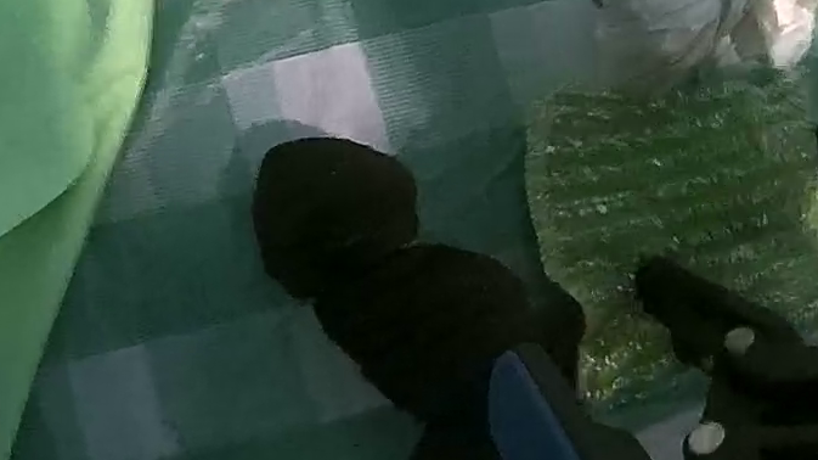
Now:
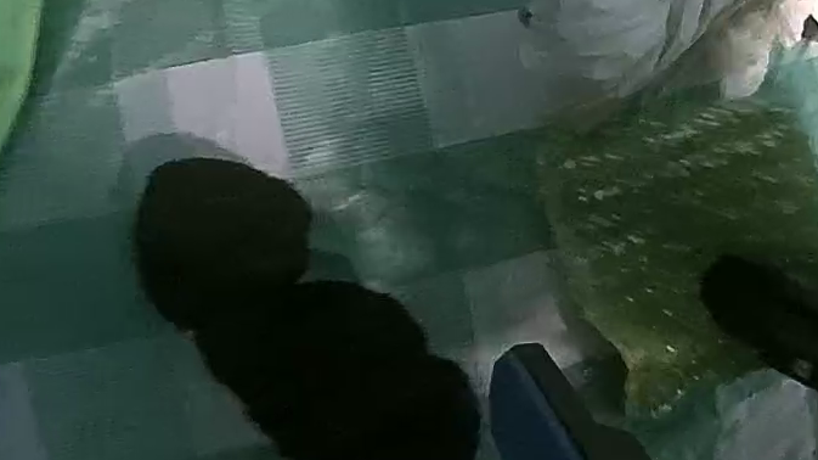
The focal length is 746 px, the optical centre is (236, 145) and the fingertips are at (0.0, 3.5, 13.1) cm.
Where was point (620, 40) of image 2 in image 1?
[683, 15]
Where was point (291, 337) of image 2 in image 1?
[402, 301]
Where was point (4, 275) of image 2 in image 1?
[128, 259]
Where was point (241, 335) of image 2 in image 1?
[357, 303]
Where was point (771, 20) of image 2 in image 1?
out of view
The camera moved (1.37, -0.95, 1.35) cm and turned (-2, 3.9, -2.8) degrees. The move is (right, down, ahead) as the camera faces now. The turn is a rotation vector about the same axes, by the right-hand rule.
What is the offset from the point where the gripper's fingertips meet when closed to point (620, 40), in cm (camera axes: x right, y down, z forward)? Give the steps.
Match in image 1: (683, 15)
Lens distortion: too large to triangulate
Depth ≈ 13.4 cm
Right of the camera ≈ 7.7 cm
Down from the camera ≈ -2.1 cm
Offset = (right, down, depth) - fingertips = (7.7, -2.1, 13.4) - (0.0, 3.5, 13.1) = (7.7, -5.6, 0.3) cm
Between the fingers? no
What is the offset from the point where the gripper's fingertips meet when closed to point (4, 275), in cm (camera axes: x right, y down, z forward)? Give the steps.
Match in image 1: (128, 259)
Lens distortion: too large to triangulate
Depth ≈ 16.3 cm
Right of the camera ≈ -5.3 cm
Down from the camera ≈ 3.0 cm
Offset = (right, down, depth) - fingertips = (-5.3, 3.0, 16.3) - (0.0, 3.5, 13.1) = (-5.3, -0.5, 3.2) cm
Between the fingers? no
